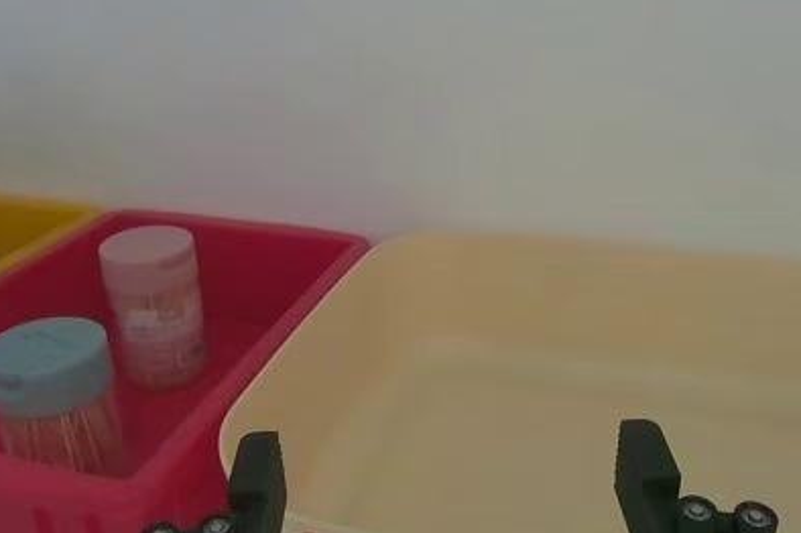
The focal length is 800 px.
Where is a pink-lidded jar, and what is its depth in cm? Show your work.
Location: (151, 261)
Opposite edges: (143, 226), (166, 385)
Size in the image = √((166 - 143)² + (385 - 226)²) = 161 px
Real size ≈ 9.0 cm
Distance = focal length × real size / size in the image = 800 × 9.0 / 161 = 44.7 cm
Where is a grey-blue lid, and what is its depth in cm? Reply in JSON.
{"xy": [45, 367], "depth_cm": 31.8}
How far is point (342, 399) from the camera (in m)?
0.403
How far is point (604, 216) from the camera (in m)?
0.442
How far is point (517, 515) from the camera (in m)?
0.367
